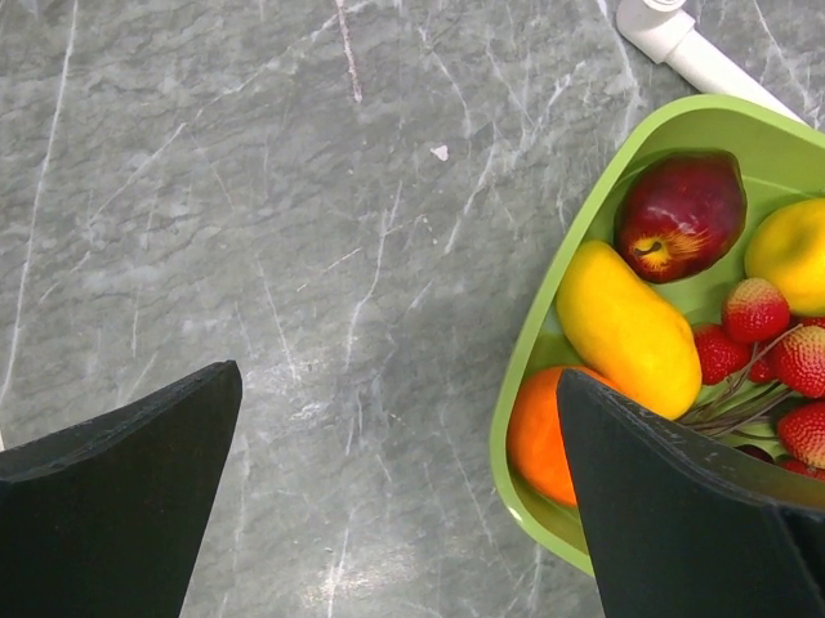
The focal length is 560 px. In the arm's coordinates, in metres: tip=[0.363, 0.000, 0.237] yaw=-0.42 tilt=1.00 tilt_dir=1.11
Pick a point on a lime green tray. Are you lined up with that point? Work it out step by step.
Lime green tray: at (798, 166)
Where the gripper would land, going straight down: (392, 374)
Offset right in the picture ~ 0.245 m
Offset up in the picture ~ 0.128 m
Picture right, in the arm's axes = (cos(yaw), sin(yaw)) = (cos(-0.42), sin(-0.42)) = (0.913, -0.408)
Picture up, in the arm's axes = (-sin(yaw), cos(yaw)) = (0.408, 0.913)
Move = offset right * picture right + offset up * picture up = 0.245 * (0.913, -0.408) + 0.128 * (0.408, 0.913) = (0.276, 0.017) m
New position = tip + move = (0.363, 0.000) + (0.276, 0.017) = (0.639, 0.017) m
Length of the move = sqrt(0.276**2 + 0.017**2) = 0.277 m
Lined up (within 0.02 m)? 0.277 >= 0.02, so no
